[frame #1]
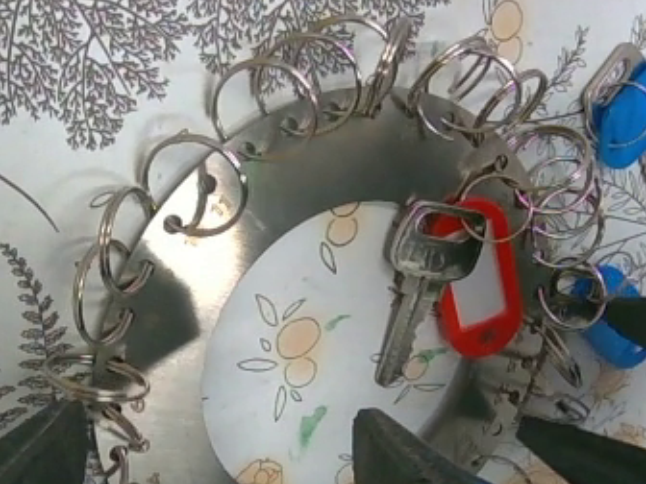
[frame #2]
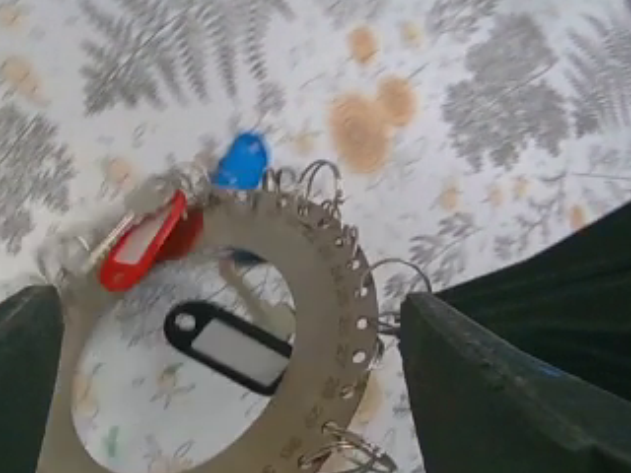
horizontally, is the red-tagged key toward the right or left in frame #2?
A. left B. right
A. left
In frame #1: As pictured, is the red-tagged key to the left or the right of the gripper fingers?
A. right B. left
A. right
